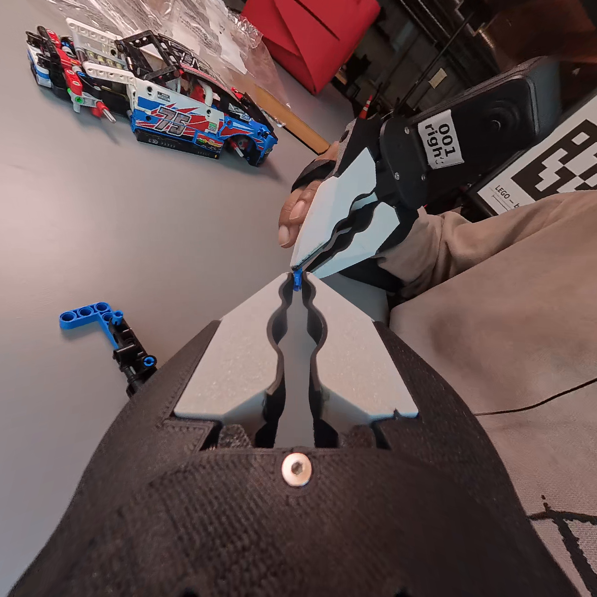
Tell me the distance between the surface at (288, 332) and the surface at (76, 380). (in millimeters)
I get 149 millimeters.
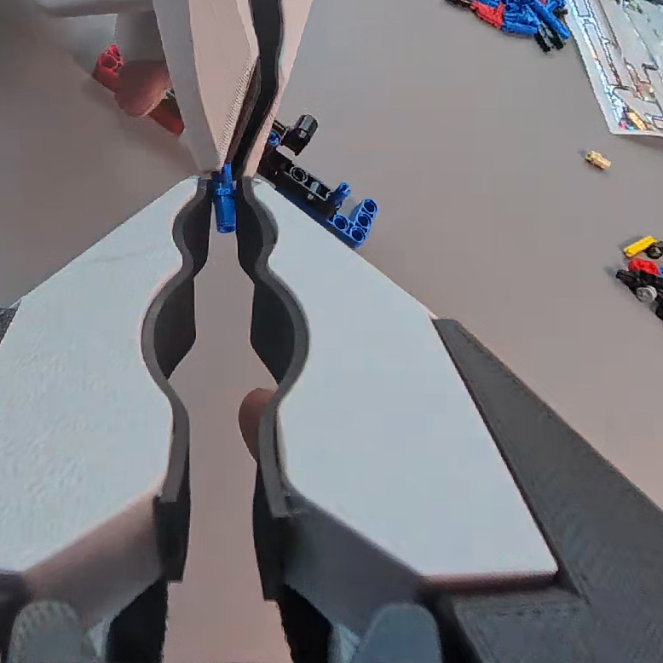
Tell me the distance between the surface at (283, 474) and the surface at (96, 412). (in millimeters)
I get 23 millimeters.
